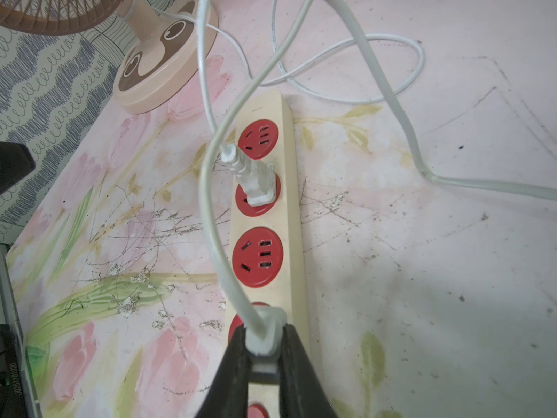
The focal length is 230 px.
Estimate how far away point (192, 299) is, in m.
0.20
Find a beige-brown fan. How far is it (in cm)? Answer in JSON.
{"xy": [159, 64], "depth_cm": 34.5}
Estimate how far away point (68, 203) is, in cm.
37.6
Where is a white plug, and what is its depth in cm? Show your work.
Location: (256, 179)
Edge pixels: (237, 147), (272, 202)
Apparent size = sqrt((272 - 237)^2 + (202 - 147)^2) = 65 px
Actual size ≈ 4.2 cm
Depth = focal length * actual size / apparent size = 230 * 4.2 / 65 = 14.9 cm
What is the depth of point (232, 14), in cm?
35.8
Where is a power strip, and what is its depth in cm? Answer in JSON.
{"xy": [266, 228], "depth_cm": 15.8}
